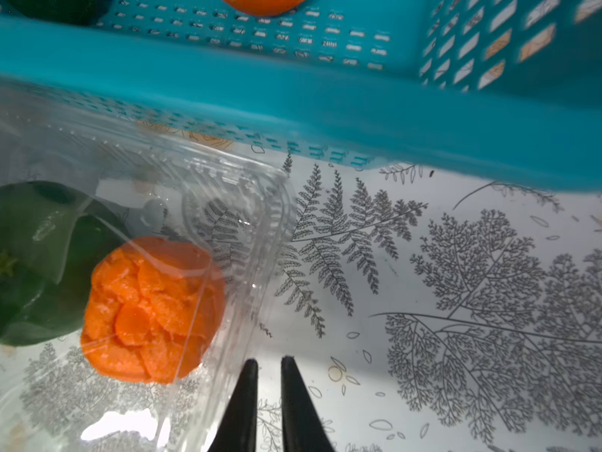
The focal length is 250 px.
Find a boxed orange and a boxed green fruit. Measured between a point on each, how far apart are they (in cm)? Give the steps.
Boxed orange: pixel (155, 309), depth ≈ 11.3 cm
Boxed green fruit: pixel (10, 266), depth ≈ 11.0 cm
Gap across the image ≈ 6.5 cm
Depth gap = 11.3 − 11.0 = 0.3 cm
Distance = √(gap across the image² + depth gap²) = √(6.5² + 0.3²) = 6.5 cm
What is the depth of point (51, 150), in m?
0.185
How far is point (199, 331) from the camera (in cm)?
11.7
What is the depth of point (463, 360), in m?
0.131
